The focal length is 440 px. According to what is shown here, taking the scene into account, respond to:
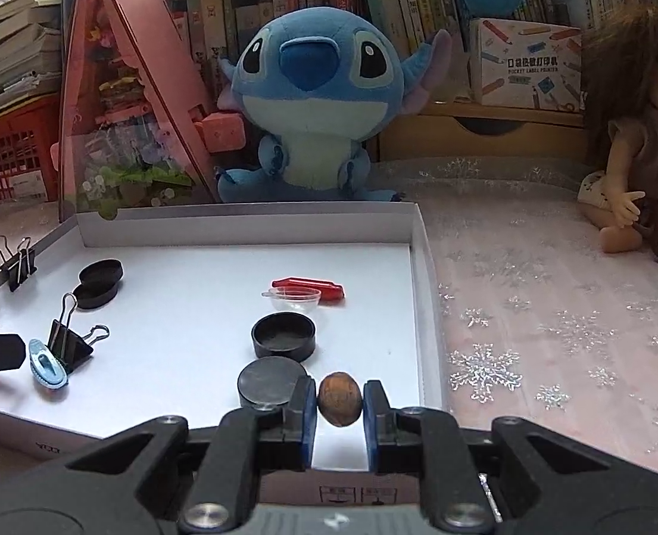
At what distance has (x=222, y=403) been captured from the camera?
199 millimetres

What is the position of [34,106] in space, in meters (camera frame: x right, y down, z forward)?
(-0.350, -0.193, 0.417)

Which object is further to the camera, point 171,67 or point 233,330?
point 171,67

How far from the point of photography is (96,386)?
0.21 m

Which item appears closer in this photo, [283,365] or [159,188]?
[283,365]

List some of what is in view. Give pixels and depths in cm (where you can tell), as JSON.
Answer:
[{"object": "doll", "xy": [642, 140], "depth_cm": 32.0}, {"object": "small clear cup", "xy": [296, 298]}, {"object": "brown walnut", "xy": [339, 398], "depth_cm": 13.4}, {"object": "black binder clip", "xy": [70, 346], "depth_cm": 21.8}]

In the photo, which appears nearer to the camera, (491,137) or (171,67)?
(171,67)

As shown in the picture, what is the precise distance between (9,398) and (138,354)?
0.281 feet

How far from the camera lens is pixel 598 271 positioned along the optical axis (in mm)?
285

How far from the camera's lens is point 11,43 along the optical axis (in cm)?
38.0

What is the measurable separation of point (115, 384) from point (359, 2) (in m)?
0.42

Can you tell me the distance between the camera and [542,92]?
406 millimetres

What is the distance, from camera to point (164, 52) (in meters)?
0.36

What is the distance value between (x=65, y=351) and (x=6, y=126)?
412 mm

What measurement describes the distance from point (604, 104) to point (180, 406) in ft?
1.39

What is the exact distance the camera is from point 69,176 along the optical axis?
1.254 feet

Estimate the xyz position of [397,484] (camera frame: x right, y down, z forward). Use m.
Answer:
(0.022, 0.069, 0.129)

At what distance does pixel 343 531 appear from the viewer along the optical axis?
0.170 feet
